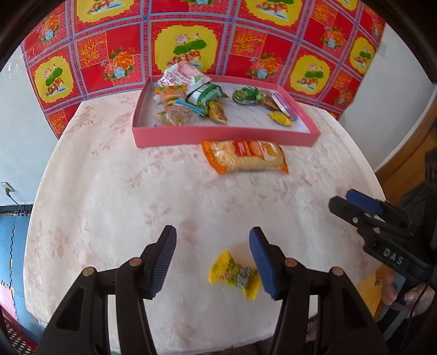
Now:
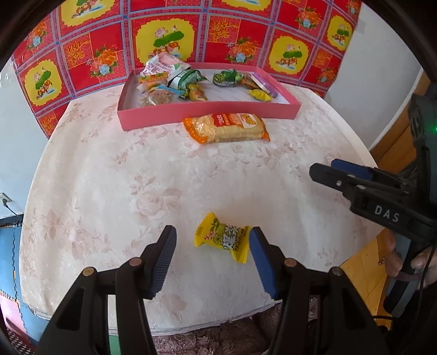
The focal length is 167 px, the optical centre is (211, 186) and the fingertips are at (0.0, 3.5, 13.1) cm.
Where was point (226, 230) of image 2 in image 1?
[240, 271]
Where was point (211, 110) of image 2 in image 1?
[232, 135]
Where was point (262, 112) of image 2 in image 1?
[282, 139]
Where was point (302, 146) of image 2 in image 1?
[317, 178]
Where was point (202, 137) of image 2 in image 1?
[221, 166]
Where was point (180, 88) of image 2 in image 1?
[199, 104]
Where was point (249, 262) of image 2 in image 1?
[258, 297]
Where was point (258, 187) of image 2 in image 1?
[273, 224]
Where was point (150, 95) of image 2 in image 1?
[168, 112]
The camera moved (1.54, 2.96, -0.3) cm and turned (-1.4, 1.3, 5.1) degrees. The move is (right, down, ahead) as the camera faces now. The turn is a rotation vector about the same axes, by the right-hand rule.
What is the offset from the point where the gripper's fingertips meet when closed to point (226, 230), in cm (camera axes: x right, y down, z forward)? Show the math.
In image 1: (240, 271)
Lens distortion: too large to triangulate
Estimated depth ~ 12.6 cm
Right of the camera ~ 1.1 cm
Down from the camera ~ 3.5 cm
From the fingertips = (right, down, depth) - fingertips = (1.1, 3.5, 12.6) - (0.0, 3.5, 13.1) = (1.1, 0.0, -0.5) cm
Is that point where the fingertips would close? yes
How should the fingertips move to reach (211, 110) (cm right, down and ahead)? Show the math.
In image 1: (232, 135)
Lens distortion: too large to triangulate
Estimated depth ~ 20.2 cm
Right of the camera ~ 0.0 cm
Down from the camera ~ -9.8 cm
From the fingertips = (right, down, depth) - fingertips = (0.0, -9.8, 20.2) - (0.0, 3.5, 13.1) = (0.0, -13.3, 7.1) cm
Is that point where the fingertips would close? no
